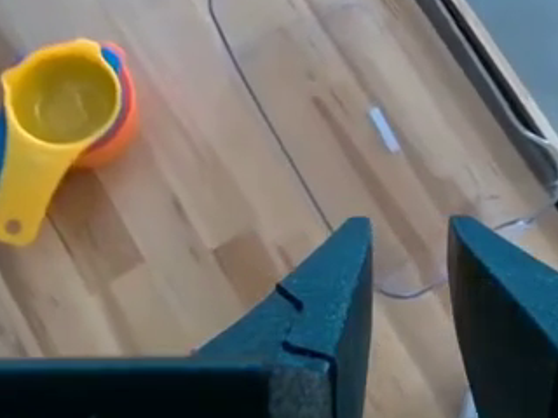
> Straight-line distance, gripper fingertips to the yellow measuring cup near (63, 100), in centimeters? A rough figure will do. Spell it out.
thirty-eight centimetres
